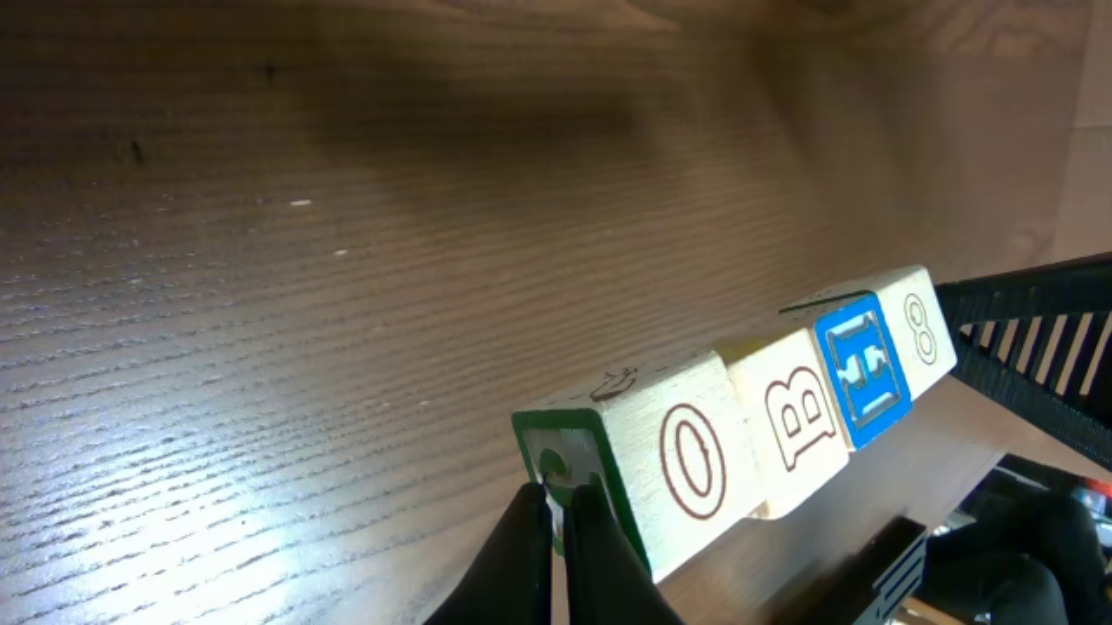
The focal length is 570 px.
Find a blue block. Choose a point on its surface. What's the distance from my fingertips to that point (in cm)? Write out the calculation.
Where the fingertips would meet: pixel (553, 513), depth ≈ 9.5 cm
Blue block: pixel (862, 363), depth ≈ 12.5 cm
Forward = object depth - fingertip depth = 12.5 - 9.5 = 3.0 cm
Right of the fingertips ≈ 6.9 cm
Down from the fingertips ≈ -2.3 cm
Distance = √(forward² + right² + down²) = √(3.0² + 6.9² + (-2.3)²) = 7.9 cm
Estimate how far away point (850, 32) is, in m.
0.325
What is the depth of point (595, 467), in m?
0.092
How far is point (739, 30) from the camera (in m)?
0.264
